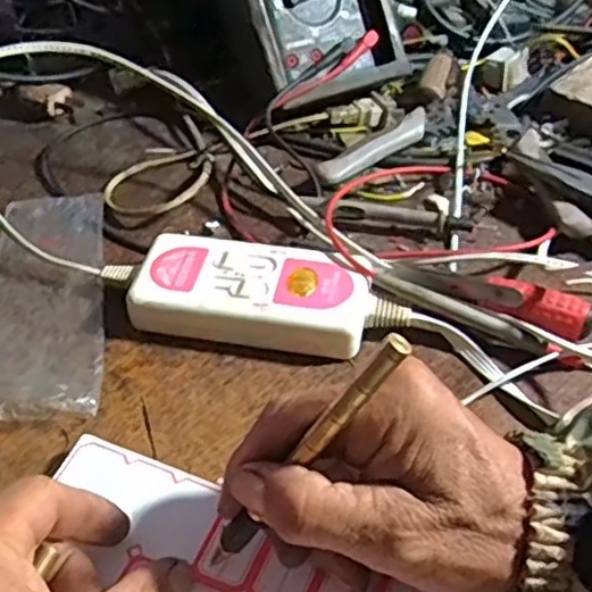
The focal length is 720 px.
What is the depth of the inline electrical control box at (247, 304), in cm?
38.5
